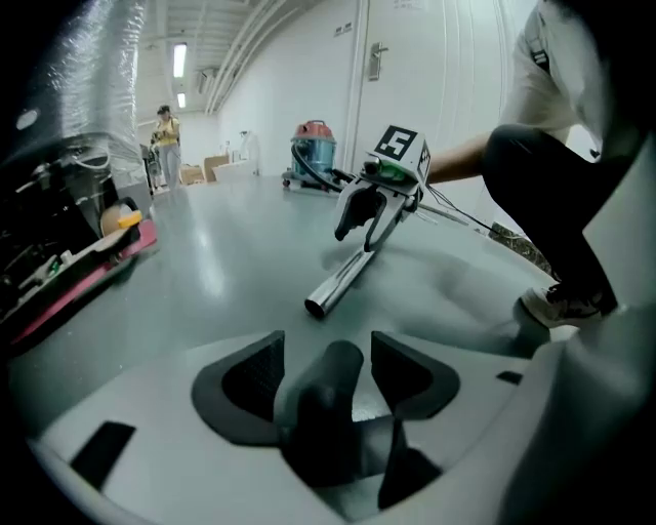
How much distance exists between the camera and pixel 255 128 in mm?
2068

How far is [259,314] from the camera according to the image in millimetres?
194

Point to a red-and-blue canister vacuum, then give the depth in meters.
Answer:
(313, 154), 0.902 meters

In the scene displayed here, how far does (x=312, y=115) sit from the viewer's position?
1.204 m

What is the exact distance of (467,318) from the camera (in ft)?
0.670

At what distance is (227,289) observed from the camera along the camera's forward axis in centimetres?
22.1

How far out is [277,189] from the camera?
97.9 centimetres

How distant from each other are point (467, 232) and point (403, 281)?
70.7 centimetres

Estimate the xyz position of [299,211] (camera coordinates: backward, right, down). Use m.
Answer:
(-0.574, -0.109, -0.182)

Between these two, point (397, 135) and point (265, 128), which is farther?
point (265, 128)

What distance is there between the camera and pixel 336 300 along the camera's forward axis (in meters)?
0.220

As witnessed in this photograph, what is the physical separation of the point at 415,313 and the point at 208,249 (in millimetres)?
439

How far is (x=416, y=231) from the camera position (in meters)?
0.523

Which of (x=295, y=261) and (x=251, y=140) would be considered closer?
(x=295, y=261)

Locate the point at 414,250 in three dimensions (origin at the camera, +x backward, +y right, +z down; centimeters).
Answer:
(-38.9, 23.5, -2.3)

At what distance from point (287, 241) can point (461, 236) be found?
28.48 inches

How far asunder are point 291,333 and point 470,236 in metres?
0.862

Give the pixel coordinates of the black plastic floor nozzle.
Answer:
(326, 405)

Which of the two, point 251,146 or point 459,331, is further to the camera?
point 251,146
